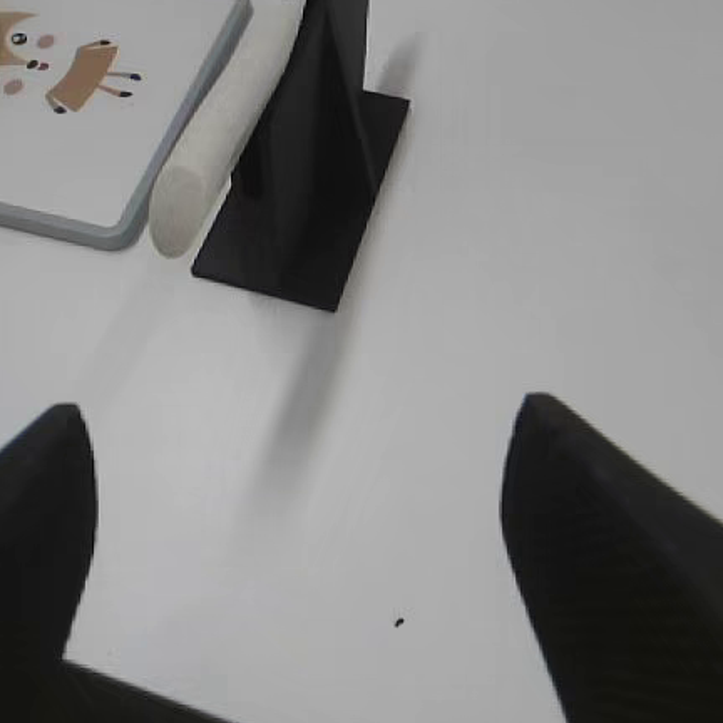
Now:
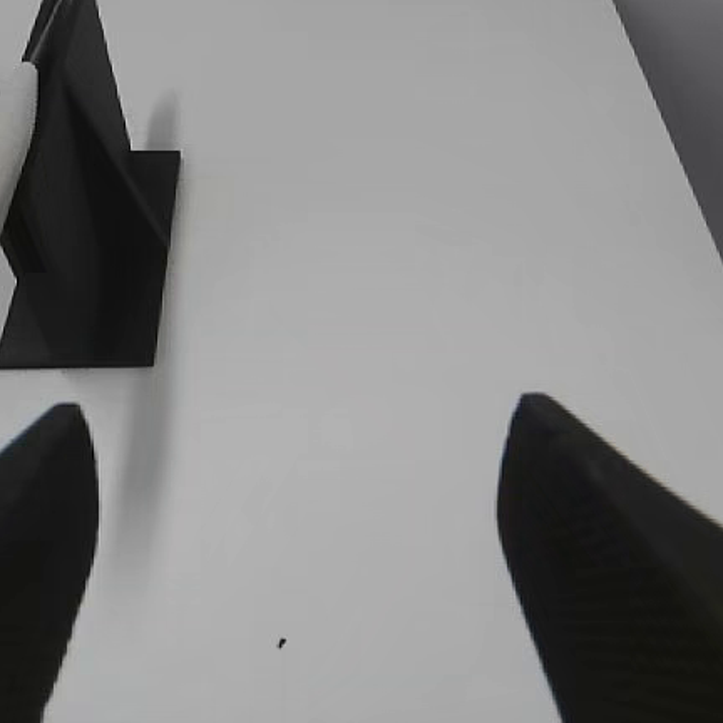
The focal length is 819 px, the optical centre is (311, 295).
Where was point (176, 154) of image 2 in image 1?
[405, 103]
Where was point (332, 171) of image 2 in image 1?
[563, 156]
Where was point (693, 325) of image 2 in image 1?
out of view
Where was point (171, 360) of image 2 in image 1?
[353, 309]
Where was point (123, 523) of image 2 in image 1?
[274, 456]
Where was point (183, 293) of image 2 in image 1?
[380, 247]
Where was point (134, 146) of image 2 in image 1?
[367, 86]
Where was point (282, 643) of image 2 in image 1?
[398, 623]
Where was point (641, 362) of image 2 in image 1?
out of view
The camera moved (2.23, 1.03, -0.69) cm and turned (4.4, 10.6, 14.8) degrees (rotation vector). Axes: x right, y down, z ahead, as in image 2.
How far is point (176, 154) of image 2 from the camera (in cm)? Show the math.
Match in image 1: (405, 103)
Lens distortion: small
Without the rotation = (405, 103) rotated by (-4.4, -10.6, -14.8) degrees = (211, 170)
Parallax in x = 211 − 176 = 35 px
Pixels from centre = 211 − 311 = -100 px
Depth = (focal length × move right − pixels from centre × move ahead) / parallax = (819 × 2.23 − (-100) × (-0.69)) / 35 = (1826.37 − 69) / 35 = 1757.37 / 35 = 50.2 cm
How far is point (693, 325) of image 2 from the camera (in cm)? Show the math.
Match in image 1: out of view, so can't triangulate
Depth by eye ≈ 42.2 cm
